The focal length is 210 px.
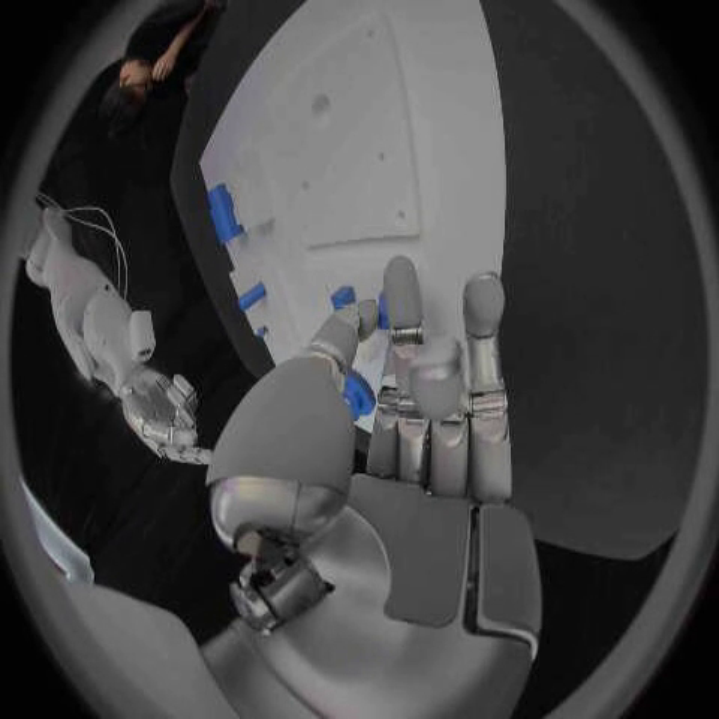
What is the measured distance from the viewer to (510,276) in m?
0.101

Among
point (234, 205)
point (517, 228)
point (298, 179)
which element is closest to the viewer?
point (517, 228)

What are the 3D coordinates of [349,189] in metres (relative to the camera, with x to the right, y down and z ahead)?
(-0.008, -0.091, 0.117)

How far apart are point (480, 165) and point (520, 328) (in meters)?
0.087

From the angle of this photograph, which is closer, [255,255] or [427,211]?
[427,211]

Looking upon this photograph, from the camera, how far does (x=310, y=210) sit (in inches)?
5.73

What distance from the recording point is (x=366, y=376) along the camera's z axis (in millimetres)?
232

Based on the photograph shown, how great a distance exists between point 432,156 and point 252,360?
576 millimetres

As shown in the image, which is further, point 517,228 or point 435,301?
point 435,301

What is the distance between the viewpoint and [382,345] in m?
0.192

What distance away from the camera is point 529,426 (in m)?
0.141

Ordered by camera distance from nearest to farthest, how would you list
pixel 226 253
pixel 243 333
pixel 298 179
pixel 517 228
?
pixel 517 228
pixel 298 179
pixel 226 253
pixel 243 333

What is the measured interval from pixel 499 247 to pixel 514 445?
0.160 metres

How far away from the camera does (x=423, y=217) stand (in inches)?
4.27

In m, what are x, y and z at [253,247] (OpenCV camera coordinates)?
(-0.144, -0.121, 0.236)

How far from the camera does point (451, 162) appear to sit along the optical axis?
0.083m

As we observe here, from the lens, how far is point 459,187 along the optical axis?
88mm

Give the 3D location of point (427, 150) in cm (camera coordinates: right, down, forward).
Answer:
(3.7, -9.3, 8.6)

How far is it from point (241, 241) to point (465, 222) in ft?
0.955

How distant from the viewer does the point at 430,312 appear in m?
0.140

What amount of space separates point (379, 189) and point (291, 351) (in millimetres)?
245

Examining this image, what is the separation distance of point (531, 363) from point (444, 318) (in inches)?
2.86
